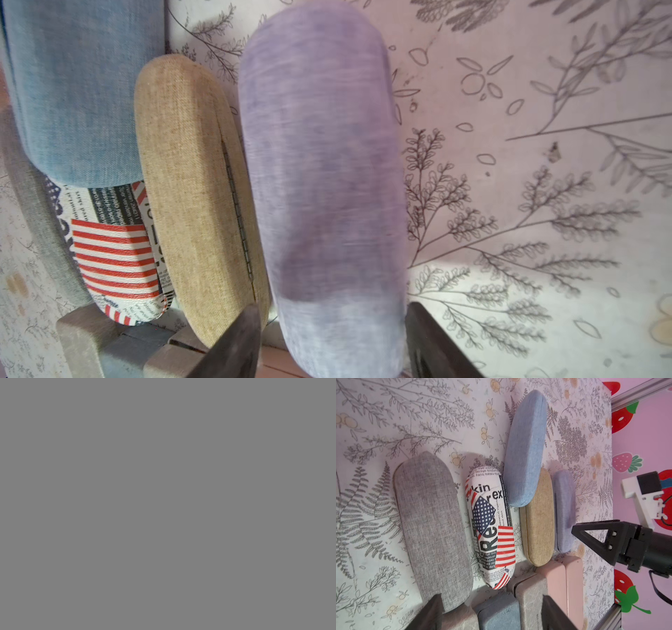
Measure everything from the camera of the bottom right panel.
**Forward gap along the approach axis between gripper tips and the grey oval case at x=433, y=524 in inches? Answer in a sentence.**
For the fingertips to be even with the grey oval case at x=433, y=524, the arm must advance 2.9 inches.

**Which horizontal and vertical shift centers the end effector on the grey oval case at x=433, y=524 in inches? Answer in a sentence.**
Lining up the fingers on the grey oval case at x=433, y=524 means moving them 2.5 inches left and 0.2 inches up.

